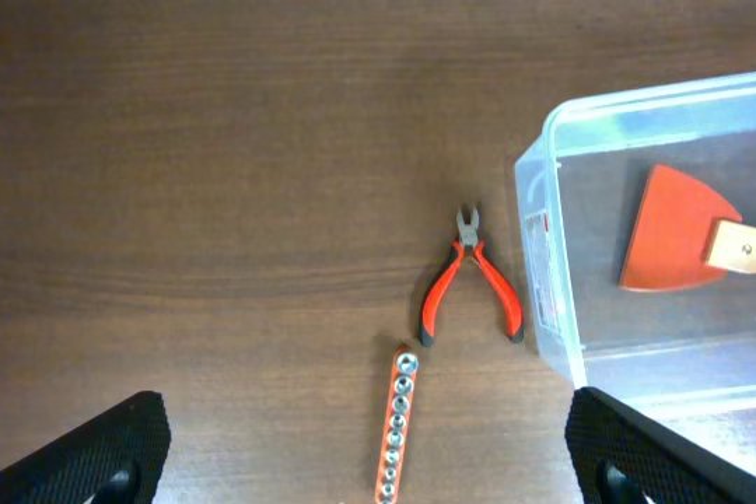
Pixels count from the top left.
The axial distance from the jaws to the container at (707, 349) is twenty-one centimetres.
The gap from the gripper tips to the beige handle at (751, 251) is around thirty-seven centimetres.
